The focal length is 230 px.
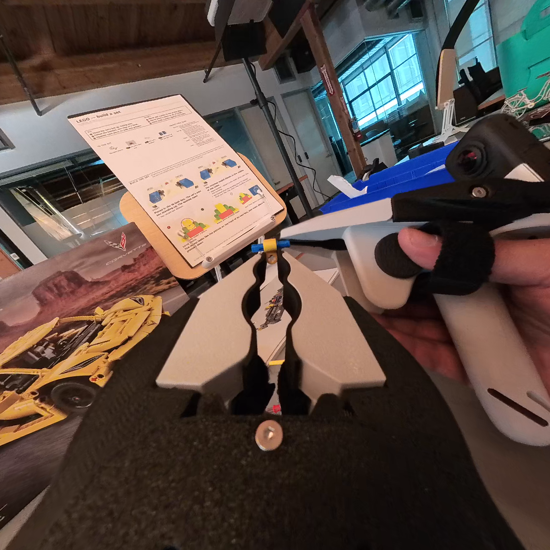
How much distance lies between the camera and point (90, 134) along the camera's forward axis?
1.683ft

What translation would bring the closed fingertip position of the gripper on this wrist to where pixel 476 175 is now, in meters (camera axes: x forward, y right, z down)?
(0.020, 0.151, -0.060)

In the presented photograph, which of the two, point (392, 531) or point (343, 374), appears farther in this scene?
point (343, 374)

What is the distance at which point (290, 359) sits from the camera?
7.6cm

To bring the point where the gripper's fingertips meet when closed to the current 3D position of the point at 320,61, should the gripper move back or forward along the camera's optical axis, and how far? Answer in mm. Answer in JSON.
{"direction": "forward", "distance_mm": 3636}

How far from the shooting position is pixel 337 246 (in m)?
0.16

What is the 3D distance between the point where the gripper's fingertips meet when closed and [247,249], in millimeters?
1839

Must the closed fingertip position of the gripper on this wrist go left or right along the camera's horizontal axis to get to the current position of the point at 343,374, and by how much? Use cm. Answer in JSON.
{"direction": "right", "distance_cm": 2.0}

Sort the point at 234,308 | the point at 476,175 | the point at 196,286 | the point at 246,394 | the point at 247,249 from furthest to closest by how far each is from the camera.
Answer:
1. the point at 247,249
2. the point at 196,286
3. the point at 246,394
4. the point at 476,175
5. the point at 234,308

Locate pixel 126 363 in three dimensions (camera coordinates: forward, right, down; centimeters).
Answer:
(6.9, -4.4, 2.6)

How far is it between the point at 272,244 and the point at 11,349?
401 millimetres

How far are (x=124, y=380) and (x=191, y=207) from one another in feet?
1.70

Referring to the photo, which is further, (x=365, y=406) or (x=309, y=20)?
(x=309, y=20)

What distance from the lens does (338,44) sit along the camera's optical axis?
462.4cm

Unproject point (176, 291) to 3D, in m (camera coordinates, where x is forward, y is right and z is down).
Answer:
(0.444, -0.189, 0.031)

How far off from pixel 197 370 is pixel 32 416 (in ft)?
1.39

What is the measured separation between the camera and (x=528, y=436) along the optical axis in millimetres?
105

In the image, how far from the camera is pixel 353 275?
154 millimetres

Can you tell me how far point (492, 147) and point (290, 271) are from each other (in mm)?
170

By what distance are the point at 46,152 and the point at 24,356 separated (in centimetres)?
394.2

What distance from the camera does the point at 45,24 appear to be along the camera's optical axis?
246.6 cm

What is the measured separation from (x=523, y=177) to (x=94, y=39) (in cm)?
463.8

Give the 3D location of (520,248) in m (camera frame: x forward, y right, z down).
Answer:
(0.102, 0.108, -0.012)

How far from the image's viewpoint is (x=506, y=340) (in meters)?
0.11

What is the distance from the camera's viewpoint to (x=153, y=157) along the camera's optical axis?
538 mm

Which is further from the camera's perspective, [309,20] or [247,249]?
[309,20]

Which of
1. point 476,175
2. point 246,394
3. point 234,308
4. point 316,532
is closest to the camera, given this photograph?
point 316,532
